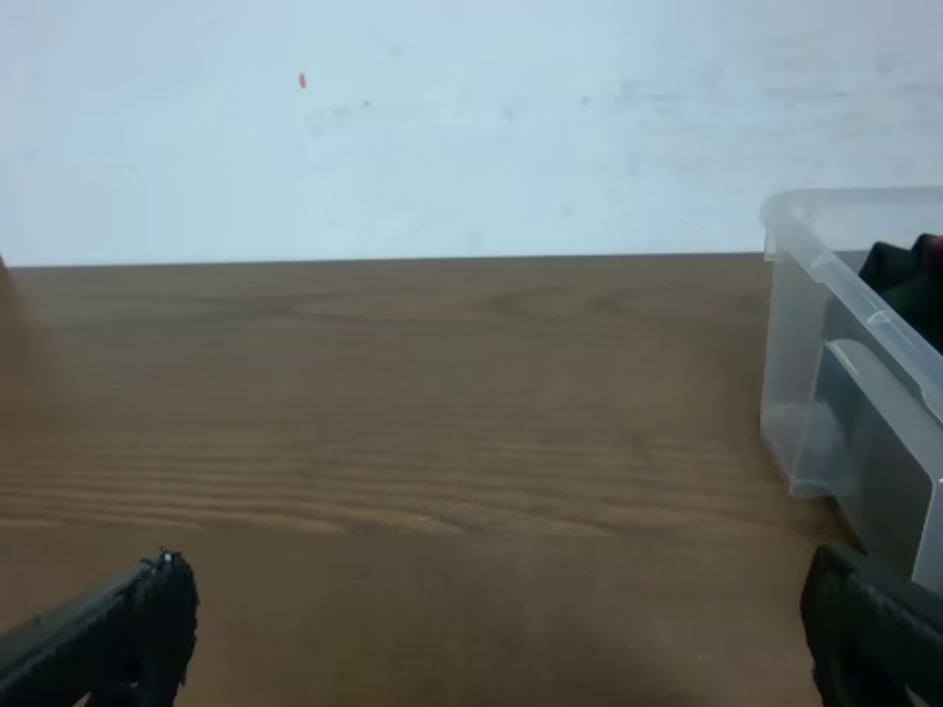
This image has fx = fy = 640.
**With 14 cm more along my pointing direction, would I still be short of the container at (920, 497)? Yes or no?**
No.

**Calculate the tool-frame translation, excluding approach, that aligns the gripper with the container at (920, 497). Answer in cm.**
15.4 cm to the right / 7.1 cm down.

